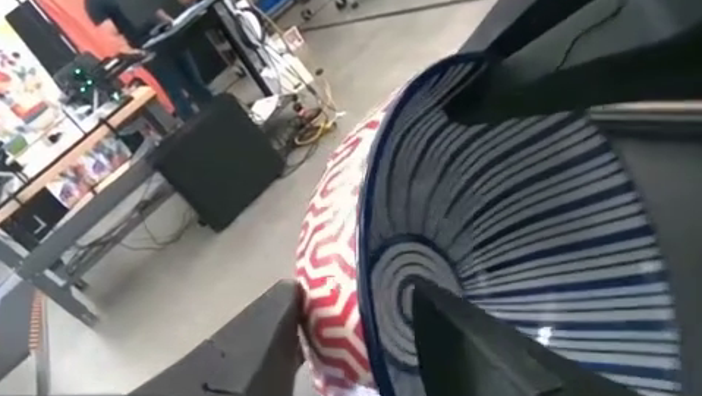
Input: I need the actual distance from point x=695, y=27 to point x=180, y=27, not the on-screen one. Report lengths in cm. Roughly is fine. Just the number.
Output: 330
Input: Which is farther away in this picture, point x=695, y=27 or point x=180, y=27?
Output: point x=180, y=27
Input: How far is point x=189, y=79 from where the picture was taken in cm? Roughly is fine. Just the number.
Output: 341
